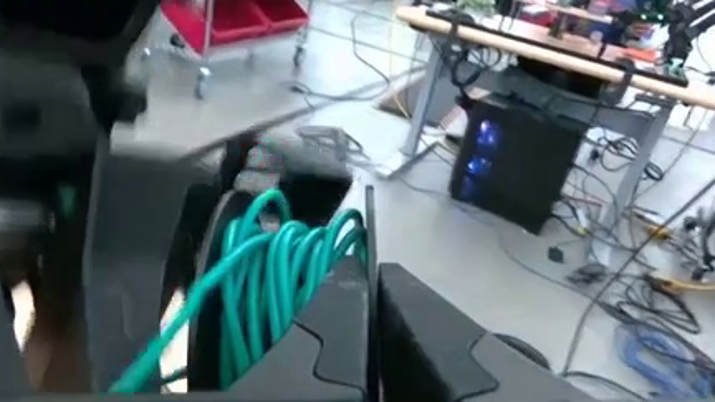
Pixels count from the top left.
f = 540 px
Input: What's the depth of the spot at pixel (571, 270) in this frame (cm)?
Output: 222.6
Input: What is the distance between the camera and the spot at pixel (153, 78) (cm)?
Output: 314.7
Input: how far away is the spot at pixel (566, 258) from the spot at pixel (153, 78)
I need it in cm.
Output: 247.3
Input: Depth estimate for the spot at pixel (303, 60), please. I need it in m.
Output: 3.946
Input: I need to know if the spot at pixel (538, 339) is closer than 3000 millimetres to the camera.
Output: Yes.
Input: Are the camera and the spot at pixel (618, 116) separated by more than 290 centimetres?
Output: No.
